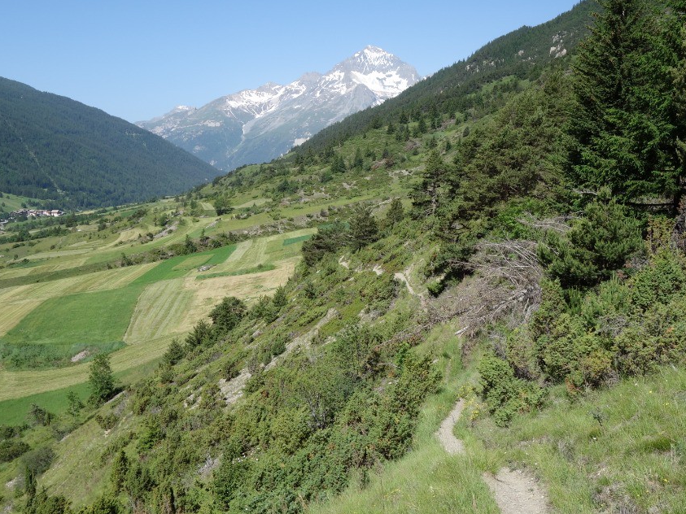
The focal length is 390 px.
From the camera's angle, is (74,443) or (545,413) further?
(74,443)

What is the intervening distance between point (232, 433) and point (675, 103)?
24.8 m

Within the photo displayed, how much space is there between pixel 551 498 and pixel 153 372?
50278 mm

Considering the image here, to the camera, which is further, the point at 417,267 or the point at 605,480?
the point at 417,267

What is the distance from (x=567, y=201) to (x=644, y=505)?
2006 cm

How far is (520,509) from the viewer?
6129mm

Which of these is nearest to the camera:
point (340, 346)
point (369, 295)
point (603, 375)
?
point (603, 375)

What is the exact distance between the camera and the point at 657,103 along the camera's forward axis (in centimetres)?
1608

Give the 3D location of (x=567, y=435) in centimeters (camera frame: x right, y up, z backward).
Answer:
(442, -351, -759)

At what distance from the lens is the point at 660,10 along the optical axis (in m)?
17.4

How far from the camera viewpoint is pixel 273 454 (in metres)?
13.6

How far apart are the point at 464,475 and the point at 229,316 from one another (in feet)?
176

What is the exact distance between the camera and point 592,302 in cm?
1159

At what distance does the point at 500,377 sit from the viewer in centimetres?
1128

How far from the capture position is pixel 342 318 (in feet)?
105

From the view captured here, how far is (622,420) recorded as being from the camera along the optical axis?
7.20 metres

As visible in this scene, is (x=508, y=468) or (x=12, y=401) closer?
(x=508, y=468)

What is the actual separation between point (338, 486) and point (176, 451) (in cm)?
1534

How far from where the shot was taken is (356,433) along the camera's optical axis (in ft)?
38.0

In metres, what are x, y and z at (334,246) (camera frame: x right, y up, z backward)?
(-1.31, 1.72, -66.41)

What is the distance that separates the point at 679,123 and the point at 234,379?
106ft

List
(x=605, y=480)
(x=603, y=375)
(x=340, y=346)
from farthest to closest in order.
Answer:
(x=340, y=346) → (x=603, y=375) → (x=605, y=480)

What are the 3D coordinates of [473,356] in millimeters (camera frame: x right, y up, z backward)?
(5377, -4106, -15975)
